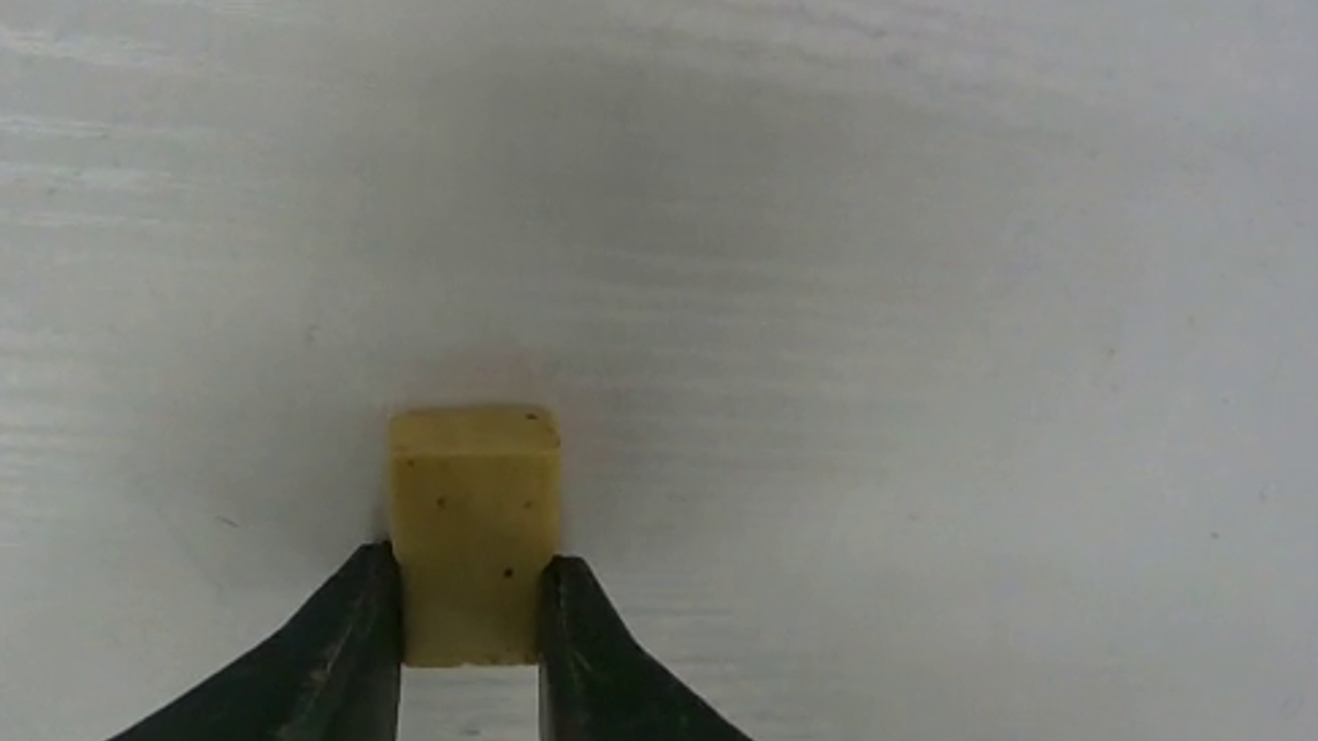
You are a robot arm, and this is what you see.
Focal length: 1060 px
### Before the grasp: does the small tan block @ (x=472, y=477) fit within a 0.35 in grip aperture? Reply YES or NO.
NO.

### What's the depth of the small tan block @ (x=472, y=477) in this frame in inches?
5.2 in.

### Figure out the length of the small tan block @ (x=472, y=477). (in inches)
1.4 in.

